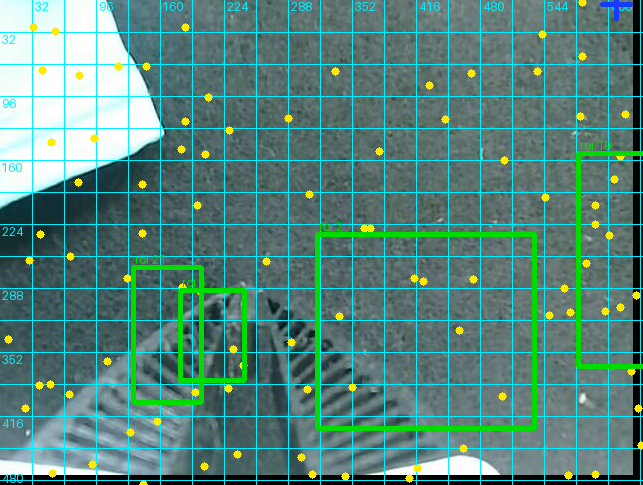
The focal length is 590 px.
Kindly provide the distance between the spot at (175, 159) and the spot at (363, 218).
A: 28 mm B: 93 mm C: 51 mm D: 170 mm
C: 51 mm

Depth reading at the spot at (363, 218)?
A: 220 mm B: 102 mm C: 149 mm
C: 149 mm

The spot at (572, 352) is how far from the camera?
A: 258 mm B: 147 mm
B: 147 mm

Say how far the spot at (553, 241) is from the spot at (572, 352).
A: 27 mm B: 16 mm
A: 27 mm

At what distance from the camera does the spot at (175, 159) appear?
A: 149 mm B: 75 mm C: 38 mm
A: 149 mm

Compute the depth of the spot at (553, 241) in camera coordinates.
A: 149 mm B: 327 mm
A: 149 mm

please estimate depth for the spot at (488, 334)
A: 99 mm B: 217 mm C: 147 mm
C: 147 mm

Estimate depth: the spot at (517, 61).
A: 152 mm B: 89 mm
A: 152 mm

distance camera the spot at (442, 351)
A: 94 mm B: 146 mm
B: 146 mm

